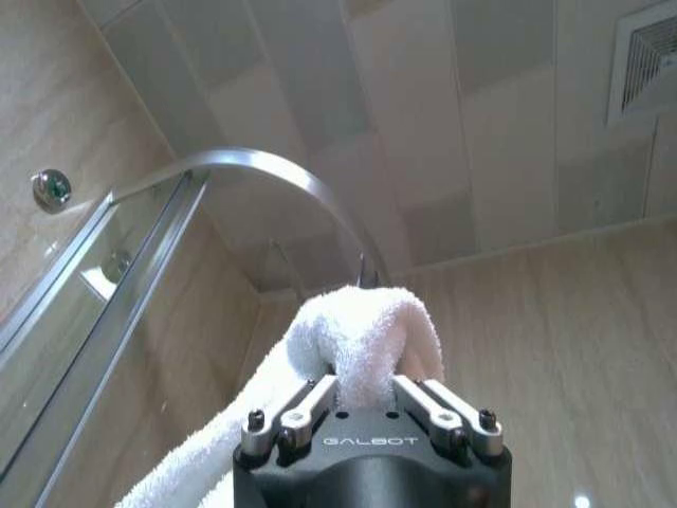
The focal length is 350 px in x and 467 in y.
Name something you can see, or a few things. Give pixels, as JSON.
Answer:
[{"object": "towel", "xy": [365, 339]}]

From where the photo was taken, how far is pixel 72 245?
1142 millimetres

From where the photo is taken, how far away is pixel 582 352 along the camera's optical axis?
48.21 inches

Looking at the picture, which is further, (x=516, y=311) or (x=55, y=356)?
(x=516, y=311)

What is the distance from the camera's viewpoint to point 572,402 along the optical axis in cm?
115.1

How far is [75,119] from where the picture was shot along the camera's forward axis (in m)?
1.207

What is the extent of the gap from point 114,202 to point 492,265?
1556 millimetres

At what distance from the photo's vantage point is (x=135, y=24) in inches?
50.16

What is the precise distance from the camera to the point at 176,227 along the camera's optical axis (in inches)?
40.43

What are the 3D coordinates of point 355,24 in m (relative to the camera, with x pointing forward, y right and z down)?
(1.174, 0.045, -0.590)

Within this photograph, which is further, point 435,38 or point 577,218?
point 577,218

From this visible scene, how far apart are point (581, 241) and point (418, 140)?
2.569ft

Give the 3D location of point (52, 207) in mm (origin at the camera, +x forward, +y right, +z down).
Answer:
(1106, -933, -117)

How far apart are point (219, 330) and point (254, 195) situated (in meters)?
0.531

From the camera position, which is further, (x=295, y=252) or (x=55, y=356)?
(x=295, y=252)

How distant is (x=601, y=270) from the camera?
4.474ft

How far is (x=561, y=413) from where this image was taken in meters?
1.148

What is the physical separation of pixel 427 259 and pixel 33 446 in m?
1.446
